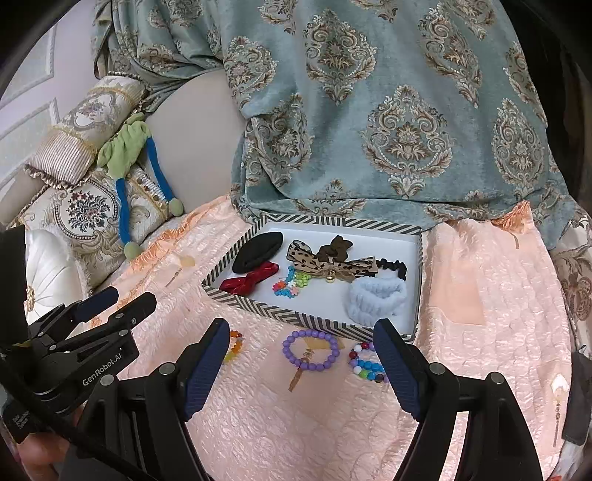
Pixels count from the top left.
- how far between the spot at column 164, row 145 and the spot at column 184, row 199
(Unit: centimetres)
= 24.5
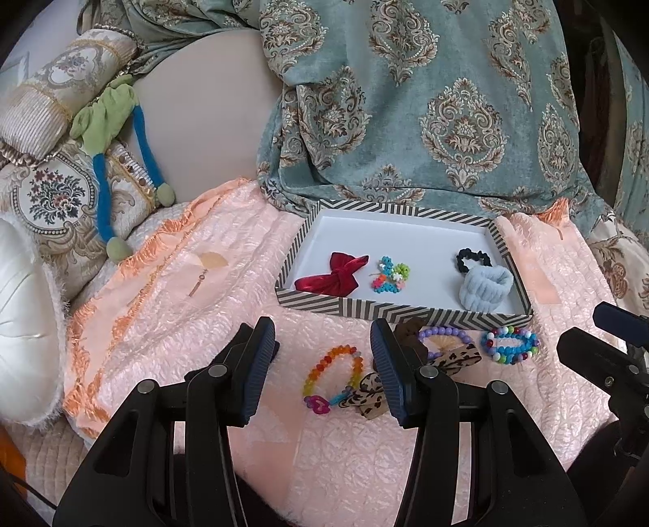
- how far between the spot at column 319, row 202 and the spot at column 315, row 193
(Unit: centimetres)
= 7.9
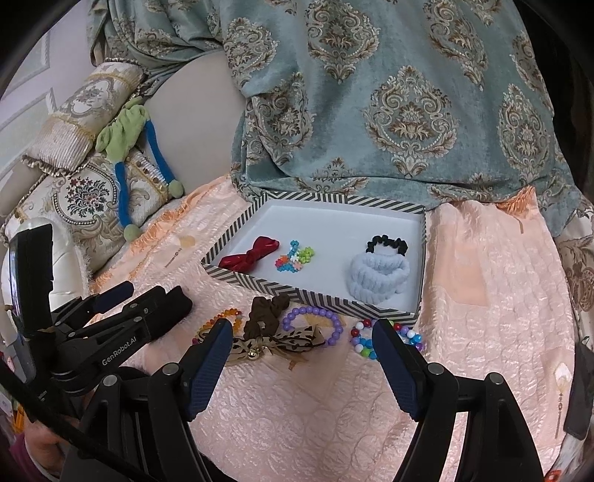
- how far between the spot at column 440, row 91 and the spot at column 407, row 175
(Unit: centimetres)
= 22.0
